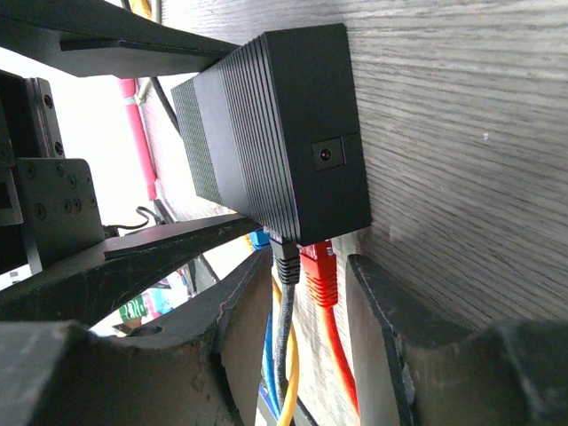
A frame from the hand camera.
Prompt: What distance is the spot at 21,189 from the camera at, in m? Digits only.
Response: 0.138

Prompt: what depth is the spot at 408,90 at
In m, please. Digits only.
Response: 0.101

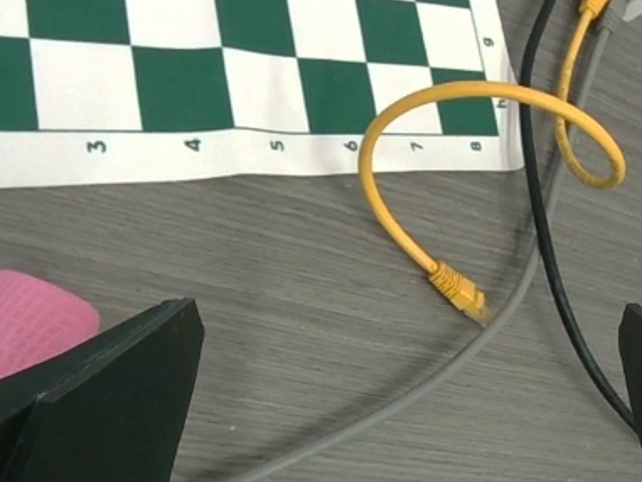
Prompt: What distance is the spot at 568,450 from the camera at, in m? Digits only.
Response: 0.354

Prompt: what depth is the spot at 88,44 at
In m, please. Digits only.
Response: 0.298

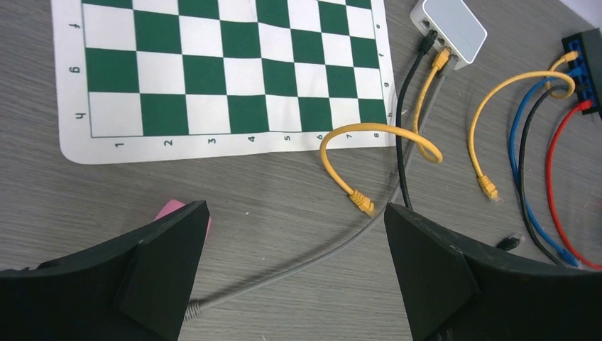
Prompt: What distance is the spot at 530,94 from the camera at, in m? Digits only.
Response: 0.459

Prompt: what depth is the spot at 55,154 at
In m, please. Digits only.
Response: 0.232

